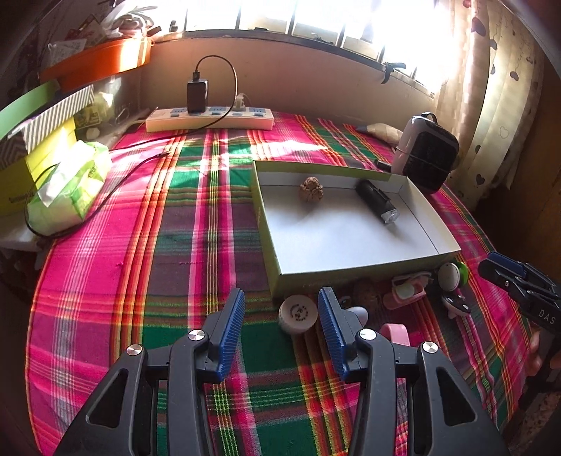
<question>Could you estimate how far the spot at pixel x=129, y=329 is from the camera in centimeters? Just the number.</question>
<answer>12.4</answer>
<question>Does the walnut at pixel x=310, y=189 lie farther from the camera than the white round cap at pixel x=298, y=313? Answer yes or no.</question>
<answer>yes</answer>
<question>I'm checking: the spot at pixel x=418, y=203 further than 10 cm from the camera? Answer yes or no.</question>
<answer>yes</answer>
